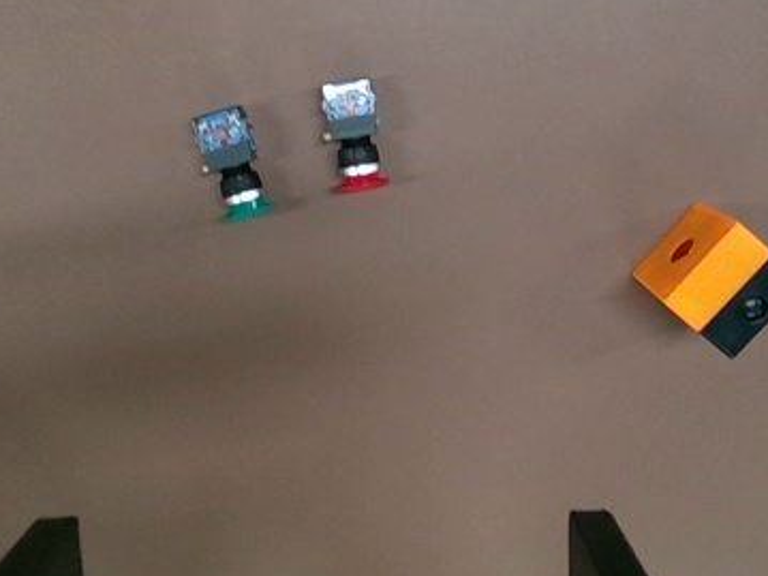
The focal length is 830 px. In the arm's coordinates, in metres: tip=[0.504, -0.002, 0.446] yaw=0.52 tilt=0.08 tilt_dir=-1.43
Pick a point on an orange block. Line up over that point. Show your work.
Orange block: pixel (702, 264)
Spot straight below the gripper: (378, 189)
Gap right in the picture ≈ 0.215 m
Gap up in the picture ≈ -0.041 m
Picture right, in the arm's axes = (cos(yaw), sin(yaw)) = (cos(0.52), sin(0.52)) = (0.868, 0.497)
Picture up, in the arm's axes = (-sin(yaw), cos(yaw)) = (-0.497, 0.868)
Move = gap right * picture right + gap up * picture up = 0.215 * (0.868, 0.497) + (-0.041) * (-0.497, 0.868) = (0.207, 0.071) m
Target = tip + move = (0.504, -0.002) + (0.207, 0.071) = (0.711, 0.069) m
Distance to move = sqrt(0.207^2 + 0.071^2) = 0.219 m
Already lined up (within 0.02 m)? 0.219 >= 0.02, so no
